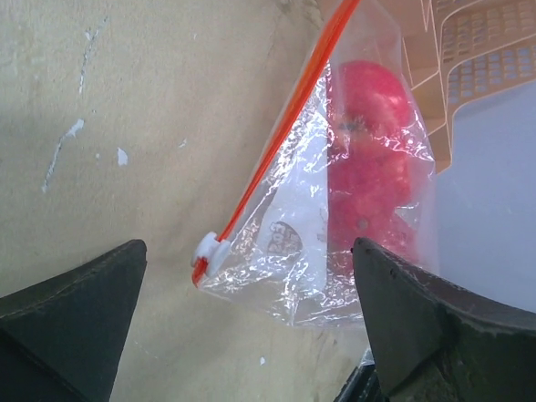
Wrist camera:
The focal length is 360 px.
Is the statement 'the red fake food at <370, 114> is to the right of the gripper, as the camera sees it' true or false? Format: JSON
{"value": "true"}
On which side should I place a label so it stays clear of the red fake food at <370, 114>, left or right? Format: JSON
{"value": "left"}
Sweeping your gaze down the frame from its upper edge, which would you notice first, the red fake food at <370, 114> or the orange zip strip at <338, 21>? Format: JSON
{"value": "the orange zip strip"}
